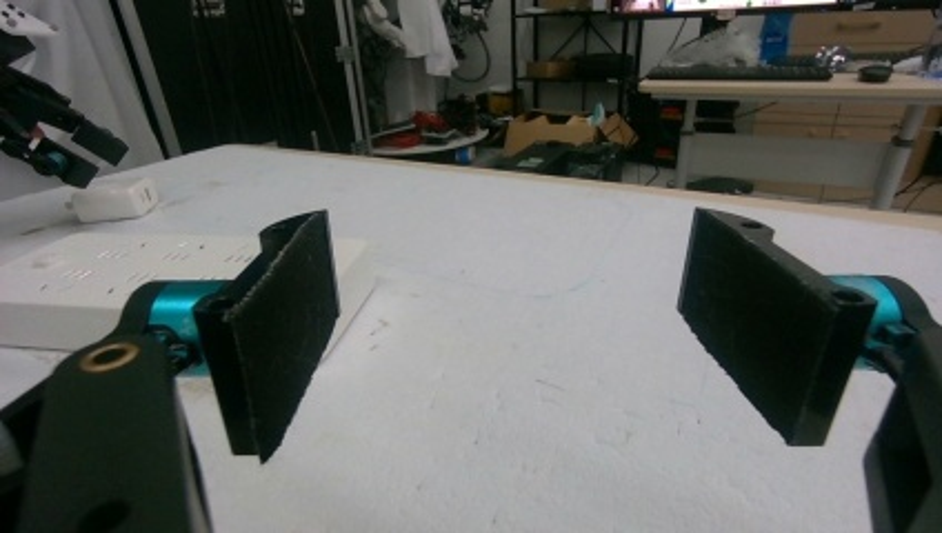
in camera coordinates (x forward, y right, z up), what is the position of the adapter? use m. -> (0.422, -0.314, 0.059)
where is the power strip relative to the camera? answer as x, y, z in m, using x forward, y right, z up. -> (0.264, -0.197, -0.006)
